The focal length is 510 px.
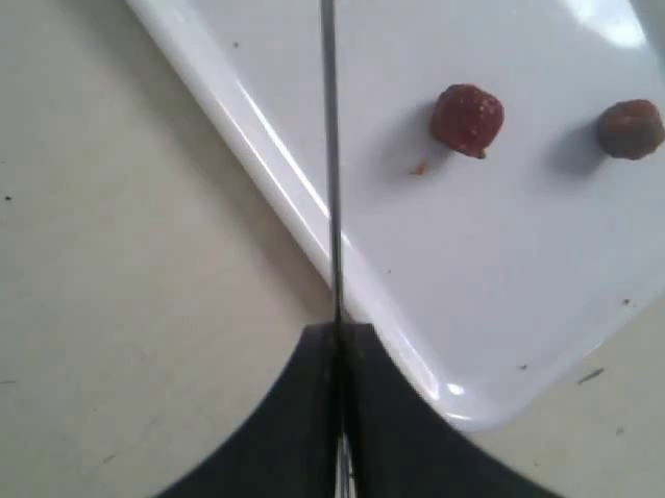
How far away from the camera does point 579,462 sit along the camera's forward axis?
241mm

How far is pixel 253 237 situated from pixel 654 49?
7.58 inches

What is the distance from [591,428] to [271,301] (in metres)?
0.159

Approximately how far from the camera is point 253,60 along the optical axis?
19.1cm

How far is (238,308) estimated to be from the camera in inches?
7.90

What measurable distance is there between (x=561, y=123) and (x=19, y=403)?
0.239 meters

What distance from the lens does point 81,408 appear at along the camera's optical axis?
193 mm

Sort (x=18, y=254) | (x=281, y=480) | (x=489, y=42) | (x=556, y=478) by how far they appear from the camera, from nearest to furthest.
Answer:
(x=281, y=480), (x=18, y=254), (x=489, y=42), (x=556, y=478)

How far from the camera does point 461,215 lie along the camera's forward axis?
0.214 m

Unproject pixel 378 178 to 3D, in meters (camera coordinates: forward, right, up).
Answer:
(0.205, 0.019, 0.028)

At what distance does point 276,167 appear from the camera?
0.633 ft

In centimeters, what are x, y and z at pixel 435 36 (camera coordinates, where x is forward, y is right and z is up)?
(20.4, 4.1, 8.5)

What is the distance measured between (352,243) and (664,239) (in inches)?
5.72

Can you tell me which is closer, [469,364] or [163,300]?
[163,300]

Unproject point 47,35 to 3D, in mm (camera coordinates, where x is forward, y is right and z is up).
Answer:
(177, -99, 74)

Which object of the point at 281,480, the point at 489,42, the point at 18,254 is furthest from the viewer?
the point at 489,42

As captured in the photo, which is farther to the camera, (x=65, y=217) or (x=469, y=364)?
(x=469, y=364)

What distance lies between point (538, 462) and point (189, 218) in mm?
186

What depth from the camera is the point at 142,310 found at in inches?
7.61

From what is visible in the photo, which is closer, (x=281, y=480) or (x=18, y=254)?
(x=281, y=480)

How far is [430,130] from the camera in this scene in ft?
0.678

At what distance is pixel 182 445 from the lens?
202 mm

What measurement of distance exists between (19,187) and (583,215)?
22.4cm
